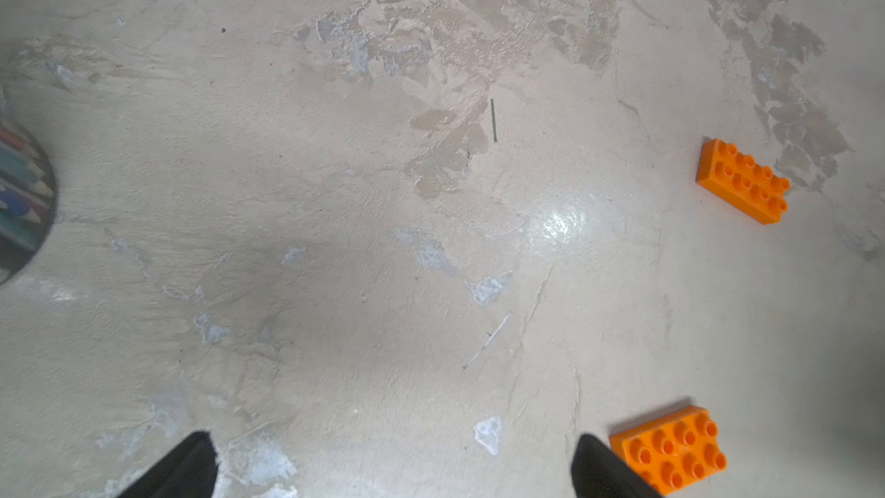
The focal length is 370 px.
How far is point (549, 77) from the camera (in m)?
0.25
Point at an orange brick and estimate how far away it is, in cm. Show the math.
Location: (743, 182)
Endpoints: (701, 155), (788, 208)
Apparent size = sqrt((788 - 701)^2 + (208 - 155)^2) = 102 px
Physical size: about 7.0 cm
Depth = focal length * physical size / apparent size = 370 * 7.0 / 102 = 25.4 cm
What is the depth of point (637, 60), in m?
0.27
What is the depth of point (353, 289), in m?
0.19
